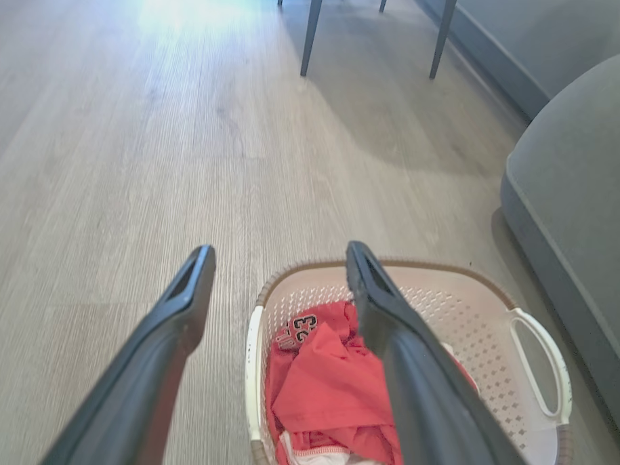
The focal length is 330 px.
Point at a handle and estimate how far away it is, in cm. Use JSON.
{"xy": [522, 318], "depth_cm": 35.8}
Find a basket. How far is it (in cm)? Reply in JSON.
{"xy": [473, 318], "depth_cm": 41.1}
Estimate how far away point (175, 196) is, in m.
0.637
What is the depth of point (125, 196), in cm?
62.6
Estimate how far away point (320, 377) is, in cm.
38.3
